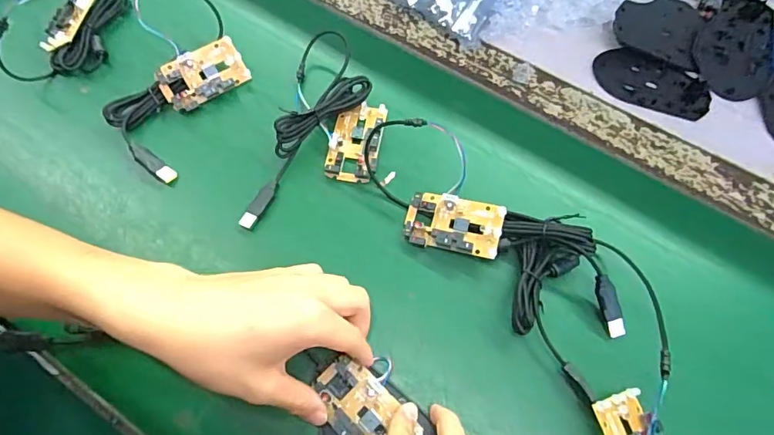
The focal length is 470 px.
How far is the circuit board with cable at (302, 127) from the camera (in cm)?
41.5
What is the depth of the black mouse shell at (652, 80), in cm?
45.8
